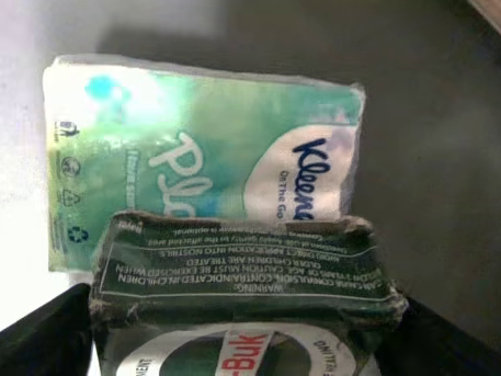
Gripper aimed at the green-and-white pack near [181, 141], within 0.7 inches? Answer in JSON. Answer: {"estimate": false}
please estimate depth for the green-and-white pack near [181, 141]
[inches] Roughly is fine. Answer in JSON. Answer: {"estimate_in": 3}
